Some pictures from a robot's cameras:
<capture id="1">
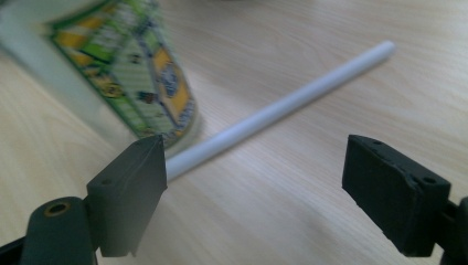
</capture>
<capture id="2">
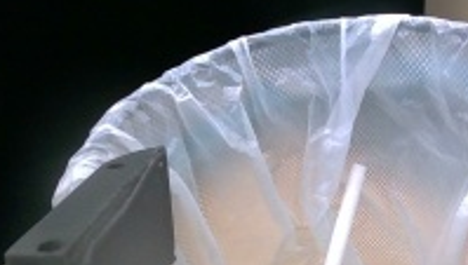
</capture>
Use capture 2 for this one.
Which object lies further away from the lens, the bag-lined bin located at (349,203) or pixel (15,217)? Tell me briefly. Pixel (15,217), it's more distant.
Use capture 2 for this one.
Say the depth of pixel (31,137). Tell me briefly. Looks like 1235 millimetres.
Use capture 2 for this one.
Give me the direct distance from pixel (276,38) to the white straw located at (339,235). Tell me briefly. Straight line: 149 millimetres.
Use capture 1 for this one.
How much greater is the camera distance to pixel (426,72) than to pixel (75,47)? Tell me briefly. Estimated 84 millimetres.
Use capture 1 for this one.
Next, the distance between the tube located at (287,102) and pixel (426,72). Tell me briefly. ~108 millimetres
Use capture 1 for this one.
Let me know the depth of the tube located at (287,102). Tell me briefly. Roughly 179 millimetres.
